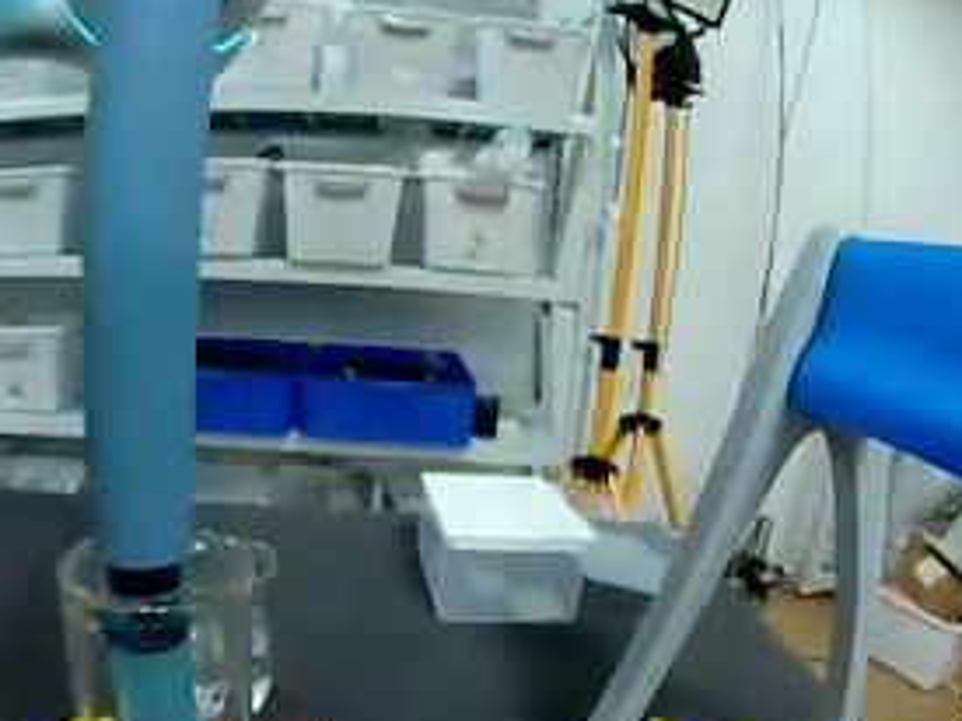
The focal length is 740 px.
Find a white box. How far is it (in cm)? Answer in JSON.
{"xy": [344, 211], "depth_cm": 158.8}
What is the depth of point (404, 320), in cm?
228.2
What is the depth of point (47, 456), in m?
2.07
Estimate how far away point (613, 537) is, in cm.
60.6
